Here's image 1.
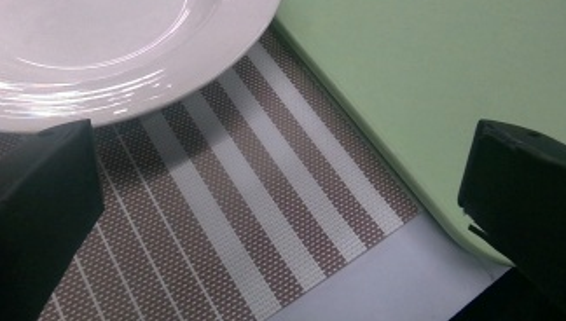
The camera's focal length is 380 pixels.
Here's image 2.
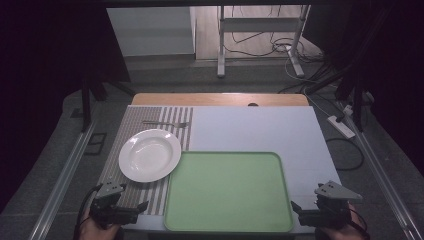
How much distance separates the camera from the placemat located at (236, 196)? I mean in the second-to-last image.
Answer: Looks like 6.8 inches.
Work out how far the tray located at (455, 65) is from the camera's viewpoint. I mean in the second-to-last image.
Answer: About 8.9 inches.
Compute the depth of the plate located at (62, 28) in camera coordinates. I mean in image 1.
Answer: 7.5 inches, roughly.
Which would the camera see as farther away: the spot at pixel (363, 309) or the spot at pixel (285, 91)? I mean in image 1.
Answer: the spot at pixel (285, 91)
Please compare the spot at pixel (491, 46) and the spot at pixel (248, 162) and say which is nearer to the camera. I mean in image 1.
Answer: Closer: the spot at pixel (248, 162)
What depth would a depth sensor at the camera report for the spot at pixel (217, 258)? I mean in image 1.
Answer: I'd estimate 6.2 inches.
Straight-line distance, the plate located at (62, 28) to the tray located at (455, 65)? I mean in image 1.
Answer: 8.6 inches or so.
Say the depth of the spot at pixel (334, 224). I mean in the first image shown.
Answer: It's 6.8 inches away.
